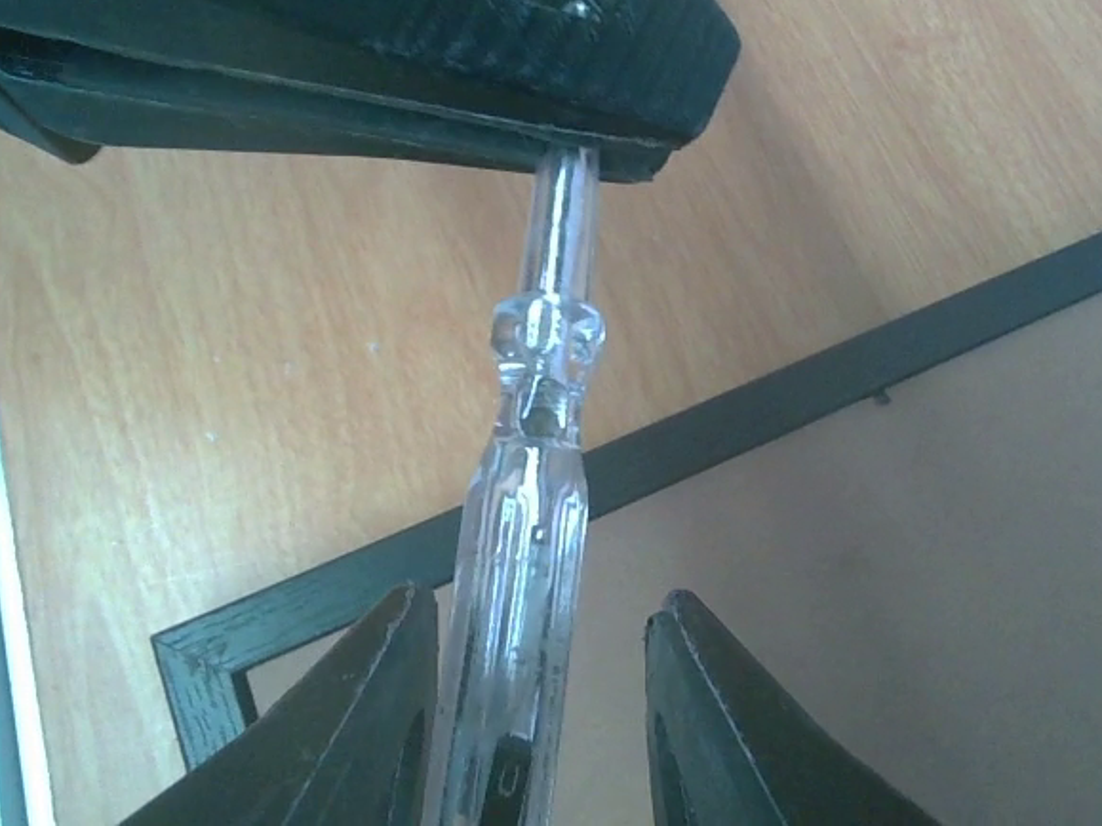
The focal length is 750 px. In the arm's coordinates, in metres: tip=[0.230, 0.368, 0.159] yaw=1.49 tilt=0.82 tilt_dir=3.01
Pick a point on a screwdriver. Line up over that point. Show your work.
Screwdriver: at (497, 726)
Going straight down, the gripper lands at: (545, 629)
Offset right in the picture ≈ -0.006 m
Offset up in the picture ≈ -0.011 m
Picture right, in the arm's axes = (cos(yaw), sin(yaw)) = (cos(1.49), sin(1.49)) = (0.081, 0.997)
Picture up, in the arm's axes = (-sin(yaw), cos(yaw)) = (-0.997, 0.081)
Move = offset right × picture right + offset up × picture up = -0.006 × (0.081, 0.997) + (-0.011) × (-0.997, 0.081) = (0.010, -0.007) m
Goal = tip + move = (0.230, 0.368) + (0.010, -0.007) = (0.240, 0.361) m
Length of the move = √(0.010² + (-0.007)²) = 0.012 m
Lined up to begin with (within 0.02 m)? 0.012 < 0.02, so yes
